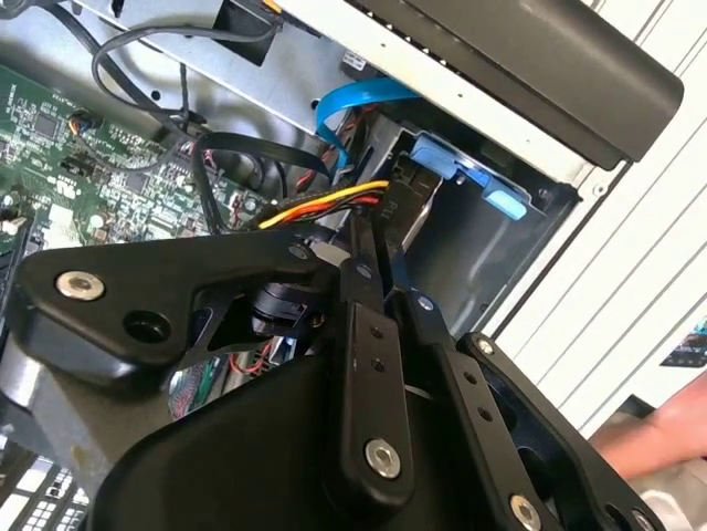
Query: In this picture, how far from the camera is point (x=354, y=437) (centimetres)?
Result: 6.7
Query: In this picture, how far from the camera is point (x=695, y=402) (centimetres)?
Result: 55.9
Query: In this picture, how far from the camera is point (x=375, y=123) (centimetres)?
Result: 18.6
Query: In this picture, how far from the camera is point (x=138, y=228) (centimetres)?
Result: 30.0
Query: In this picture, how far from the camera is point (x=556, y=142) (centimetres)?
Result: 14.4
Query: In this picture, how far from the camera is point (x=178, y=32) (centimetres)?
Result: 18.3
